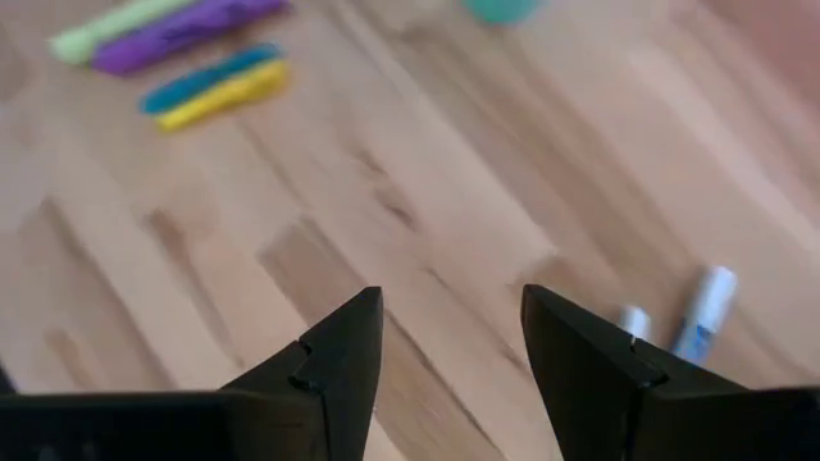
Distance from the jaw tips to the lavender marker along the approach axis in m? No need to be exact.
Still 0.17 meters.
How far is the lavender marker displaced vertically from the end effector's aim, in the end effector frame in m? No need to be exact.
0.08 meters up in the tool frame.
